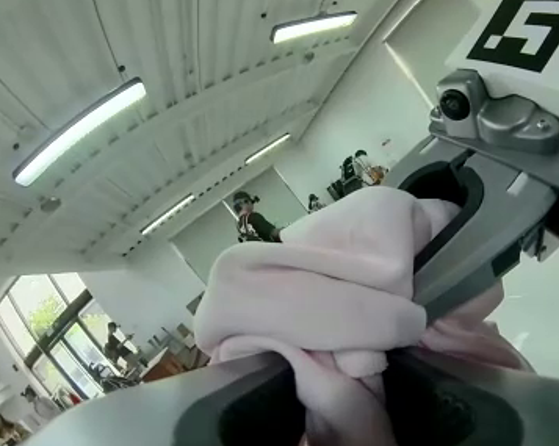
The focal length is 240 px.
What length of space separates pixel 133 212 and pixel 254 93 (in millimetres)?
2855

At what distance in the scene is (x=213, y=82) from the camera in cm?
263.0

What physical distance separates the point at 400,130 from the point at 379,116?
0.500 m

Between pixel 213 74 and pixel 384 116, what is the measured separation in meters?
3.100

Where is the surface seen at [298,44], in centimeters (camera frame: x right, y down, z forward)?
(13.4, -242.4, 283.7)

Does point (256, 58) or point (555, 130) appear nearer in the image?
point (555, 130)

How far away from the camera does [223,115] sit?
11.386 ft

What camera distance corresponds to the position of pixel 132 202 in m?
3.834

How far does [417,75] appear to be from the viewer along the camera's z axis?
309.2cm

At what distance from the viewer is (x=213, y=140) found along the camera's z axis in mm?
4015

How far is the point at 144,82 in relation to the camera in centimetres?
197.4

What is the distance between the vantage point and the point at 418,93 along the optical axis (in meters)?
3.201

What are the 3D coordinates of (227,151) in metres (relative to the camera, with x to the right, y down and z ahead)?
(-1.006, -1.359, 4.540)

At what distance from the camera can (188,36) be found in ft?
5.915

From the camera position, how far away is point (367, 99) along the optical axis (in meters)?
4.079

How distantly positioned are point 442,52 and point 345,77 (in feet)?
6.493

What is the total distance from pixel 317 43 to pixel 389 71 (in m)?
1.377

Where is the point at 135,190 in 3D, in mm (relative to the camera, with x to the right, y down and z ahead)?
(-2239, -509, 3587)

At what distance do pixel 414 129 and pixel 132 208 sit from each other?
5.123 m
